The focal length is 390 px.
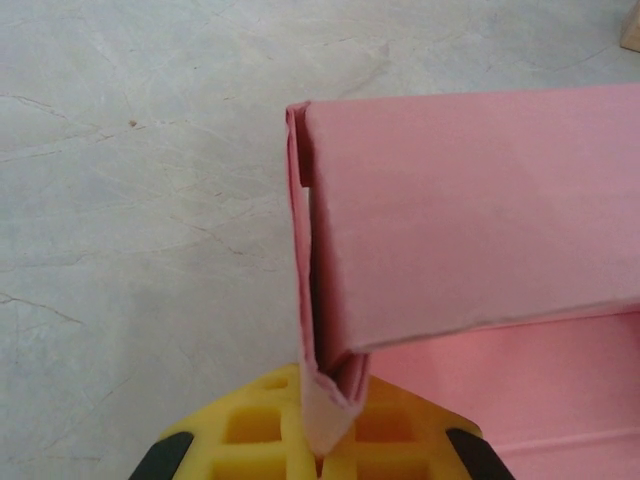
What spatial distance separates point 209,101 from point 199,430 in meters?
0.169

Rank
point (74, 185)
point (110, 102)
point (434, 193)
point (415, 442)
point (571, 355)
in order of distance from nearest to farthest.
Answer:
1. point (415, 442)
2. point (434, 193)
3. point (571, 355)
4. point (74, 185)
5. point (110, 102)

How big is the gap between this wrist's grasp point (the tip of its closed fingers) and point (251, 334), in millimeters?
54

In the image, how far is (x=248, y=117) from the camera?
0.626 ft

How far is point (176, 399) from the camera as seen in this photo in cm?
13.1

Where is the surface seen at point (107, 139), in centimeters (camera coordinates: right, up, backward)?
(-9.6, 4.7, -18.1)

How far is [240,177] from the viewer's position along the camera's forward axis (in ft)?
0.571

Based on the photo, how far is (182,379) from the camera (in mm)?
134

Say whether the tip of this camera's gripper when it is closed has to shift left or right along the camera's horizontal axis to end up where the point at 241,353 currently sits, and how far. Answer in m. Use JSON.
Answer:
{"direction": "left", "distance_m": 0.027}

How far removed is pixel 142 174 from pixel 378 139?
0.122 metres

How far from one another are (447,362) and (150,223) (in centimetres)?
12.7

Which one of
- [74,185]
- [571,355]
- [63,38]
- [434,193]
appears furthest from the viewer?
[63,38]

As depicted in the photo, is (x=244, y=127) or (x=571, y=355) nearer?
(x=571, y=355)

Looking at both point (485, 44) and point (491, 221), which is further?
point (485, 44)

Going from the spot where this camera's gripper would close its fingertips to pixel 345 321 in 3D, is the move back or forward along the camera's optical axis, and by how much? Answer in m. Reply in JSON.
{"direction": "back", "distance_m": 0.029}

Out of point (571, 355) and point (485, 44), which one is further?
point (485, 44)

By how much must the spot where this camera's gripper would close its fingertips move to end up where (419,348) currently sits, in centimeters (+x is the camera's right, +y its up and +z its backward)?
(3.7, -0.3, -4.7)

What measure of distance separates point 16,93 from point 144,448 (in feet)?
0.594

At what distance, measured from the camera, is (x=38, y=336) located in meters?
0.138

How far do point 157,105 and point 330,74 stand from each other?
9.0 centimetres

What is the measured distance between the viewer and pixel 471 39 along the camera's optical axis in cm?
22.7

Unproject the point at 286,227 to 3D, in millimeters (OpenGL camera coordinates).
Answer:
(-12, 6, -163)

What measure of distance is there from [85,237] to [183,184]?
0.044m

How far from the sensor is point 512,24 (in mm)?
236

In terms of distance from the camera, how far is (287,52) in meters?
0.215

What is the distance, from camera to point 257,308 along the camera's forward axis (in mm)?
146

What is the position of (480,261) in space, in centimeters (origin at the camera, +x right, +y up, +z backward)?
(3.0, -0.4, -7.2)
